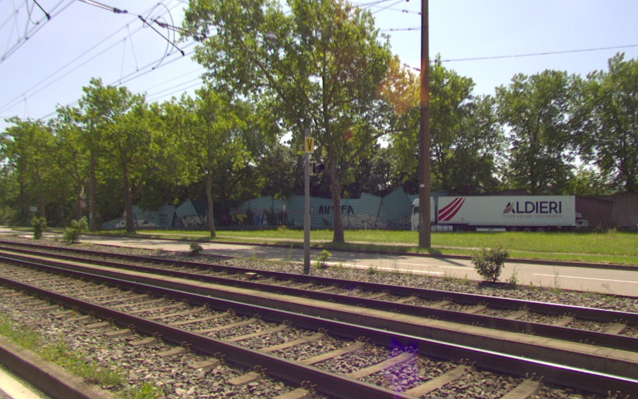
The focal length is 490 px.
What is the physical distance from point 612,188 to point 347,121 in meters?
39.2

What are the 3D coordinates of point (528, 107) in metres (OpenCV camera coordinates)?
(21.93, -9.27, 50.43)

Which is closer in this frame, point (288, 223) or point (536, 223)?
point (536, 223)

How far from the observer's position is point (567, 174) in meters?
55.1

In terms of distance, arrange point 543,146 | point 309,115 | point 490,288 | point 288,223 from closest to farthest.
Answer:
point 490,288 → point 309,115 → point 543,146 → point 288,223

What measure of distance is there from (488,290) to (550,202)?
44.4 m

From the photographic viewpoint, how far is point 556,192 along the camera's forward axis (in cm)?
5750

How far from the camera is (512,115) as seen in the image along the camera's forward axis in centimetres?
5231

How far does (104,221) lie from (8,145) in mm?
23226

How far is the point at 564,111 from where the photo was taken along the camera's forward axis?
51051 millimetres

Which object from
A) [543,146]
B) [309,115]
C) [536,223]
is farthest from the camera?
[543,146]

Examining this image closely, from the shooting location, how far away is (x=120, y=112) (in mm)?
42701

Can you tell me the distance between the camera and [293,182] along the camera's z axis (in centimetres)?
6201

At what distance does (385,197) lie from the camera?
62.6 m

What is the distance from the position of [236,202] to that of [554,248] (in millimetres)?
46224

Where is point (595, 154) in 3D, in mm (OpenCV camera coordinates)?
(28968, -4617, 50139)

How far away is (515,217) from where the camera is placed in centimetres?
4947

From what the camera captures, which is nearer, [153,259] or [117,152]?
[153,259]

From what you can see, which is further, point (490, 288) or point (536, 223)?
point (536, 223)

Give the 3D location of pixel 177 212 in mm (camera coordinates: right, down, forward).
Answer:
(-19603, 1740, 69483)

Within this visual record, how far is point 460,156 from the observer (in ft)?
181

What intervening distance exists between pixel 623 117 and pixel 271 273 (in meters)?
52.3

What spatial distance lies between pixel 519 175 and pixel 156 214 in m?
51.2
